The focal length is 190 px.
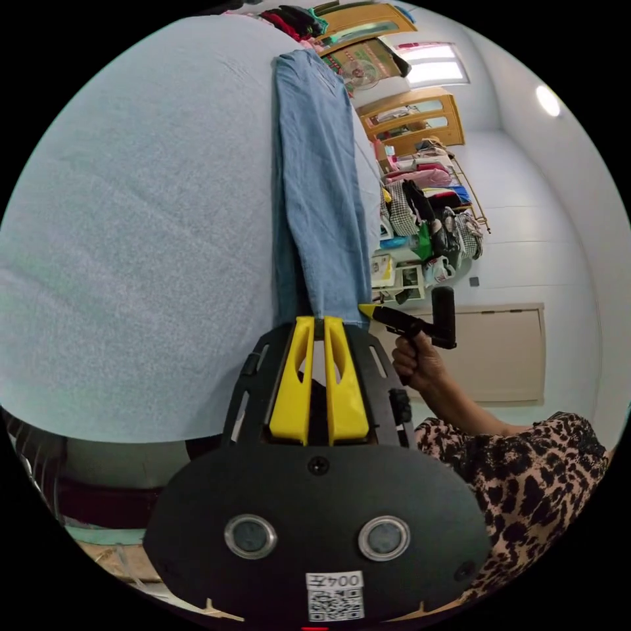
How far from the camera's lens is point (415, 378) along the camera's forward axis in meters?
0.28

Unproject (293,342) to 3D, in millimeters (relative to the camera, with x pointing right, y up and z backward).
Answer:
(-14, -11, -100)

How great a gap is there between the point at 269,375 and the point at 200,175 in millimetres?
157

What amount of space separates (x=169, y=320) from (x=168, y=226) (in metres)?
0.06

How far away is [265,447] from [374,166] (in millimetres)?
752

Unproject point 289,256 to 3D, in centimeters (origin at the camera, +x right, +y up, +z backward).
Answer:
(-2.9, 6.5, -18.1)

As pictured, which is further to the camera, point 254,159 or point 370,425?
point 254,159

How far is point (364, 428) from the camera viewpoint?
2.40 inches

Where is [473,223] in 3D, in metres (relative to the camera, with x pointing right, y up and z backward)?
(1.404, 0.878, -1.185)

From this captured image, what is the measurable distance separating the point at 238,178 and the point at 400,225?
150.6 centimetres

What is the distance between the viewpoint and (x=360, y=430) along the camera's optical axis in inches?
2.38

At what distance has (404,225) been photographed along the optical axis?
127.7 cm

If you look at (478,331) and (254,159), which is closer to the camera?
(254,159)

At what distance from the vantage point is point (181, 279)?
0.10 m

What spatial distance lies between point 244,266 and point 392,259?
173.1cm

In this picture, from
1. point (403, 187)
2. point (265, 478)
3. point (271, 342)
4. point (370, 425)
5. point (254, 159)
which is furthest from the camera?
point (403, 187)

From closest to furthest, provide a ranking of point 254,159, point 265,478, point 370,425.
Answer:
point 265,478
point 370,425
point 254,159

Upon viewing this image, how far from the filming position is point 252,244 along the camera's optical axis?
147 mm

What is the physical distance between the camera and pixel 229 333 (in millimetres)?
131

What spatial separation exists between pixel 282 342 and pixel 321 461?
0.208 ft

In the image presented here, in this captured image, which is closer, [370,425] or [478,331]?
[370,425]

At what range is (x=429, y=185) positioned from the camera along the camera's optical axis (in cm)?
146.1

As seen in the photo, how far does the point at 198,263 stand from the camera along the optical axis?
0.361 ft
